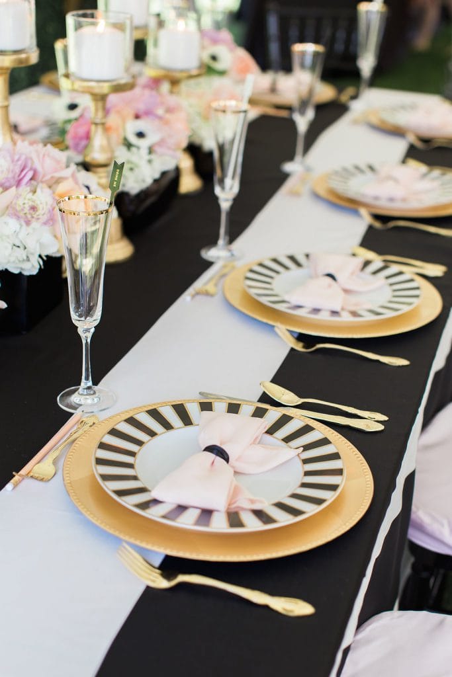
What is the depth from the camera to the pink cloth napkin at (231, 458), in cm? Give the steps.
Edges: (259, 418), (201, 509)
Real span across the line of sight ≈ 10.7 cm
Apparent span = sqrt((259 - 201)^2 + (509 - 418)^2) = 108 px
Focal length ≈ 840 px
Distance = focal length * real span / apparent span = 840 * 10.7 / 108 = 83.2 cm
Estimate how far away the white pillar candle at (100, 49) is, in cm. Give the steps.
Edges: (68, 53), (125, 53)
Real span across the line of sight ≈ 9.8 cm
Apparent span = 125 - 68 = 57 px
Distance = focal length * real span / apparent span = 840 * 9.8 / 57 = 144.4 cm
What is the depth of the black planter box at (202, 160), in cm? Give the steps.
Edges: (193, 143), (208, 181)
Real span across the line of sight ≈ 9.6 cm
Apparent span = sqrt((208 - 193)^2 + (181 - 143)^2) = 41 px
Distance = focal length * real span / apparent span = 840 * 9.6 / 41 = 196.7 cm
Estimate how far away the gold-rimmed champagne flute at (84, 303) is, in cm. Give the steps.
Edges: (84, 194), (84, 412)
Real span across the line of sight ≈ 24.8 cm
Apparent span = 412 - 194 = 218 px
Distance = focal length * real span / apparent span = 840 * 24.8 / 218 = 95.6 cm
